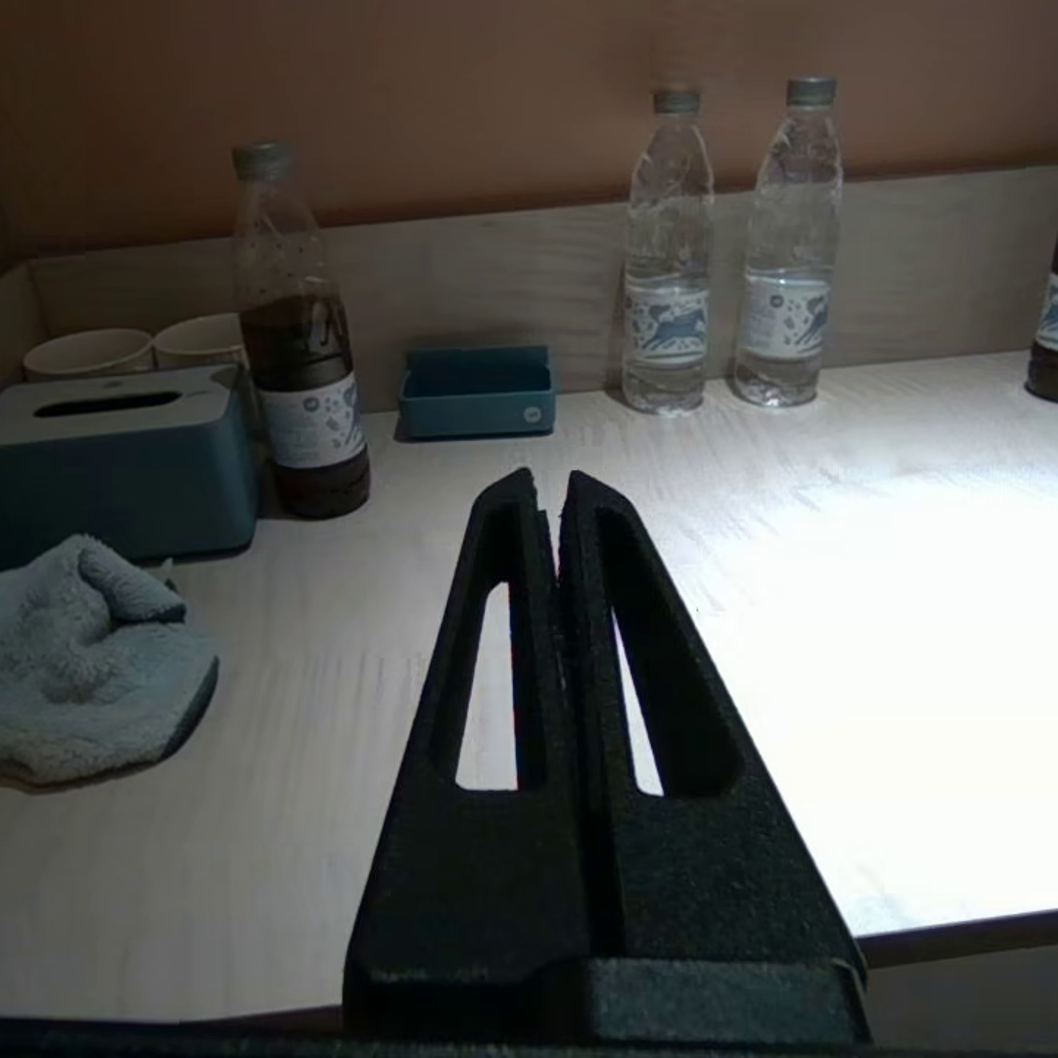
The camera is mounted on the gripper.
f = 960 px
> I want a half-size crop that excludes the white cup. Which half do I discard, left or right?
left
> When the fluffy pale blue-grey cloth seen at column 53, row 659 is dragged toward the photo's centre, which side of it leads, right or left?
right
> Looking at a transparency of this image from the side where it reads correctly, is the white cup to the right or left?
left
